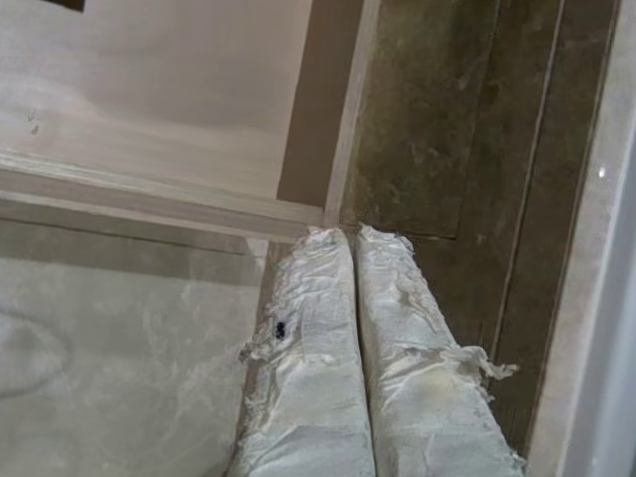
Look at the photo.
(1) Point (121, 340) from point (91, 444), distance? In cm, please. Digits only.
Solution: 16.4
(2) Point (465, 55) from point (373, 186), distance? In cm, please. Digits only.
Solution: 19.4
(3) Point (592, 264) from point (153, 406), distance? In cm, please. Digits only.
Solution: 69.1
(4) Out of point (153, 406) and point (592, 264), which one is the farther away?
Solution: point (153, 406)
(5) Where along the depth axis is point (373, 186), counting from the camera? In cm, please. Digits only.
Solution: 82.1
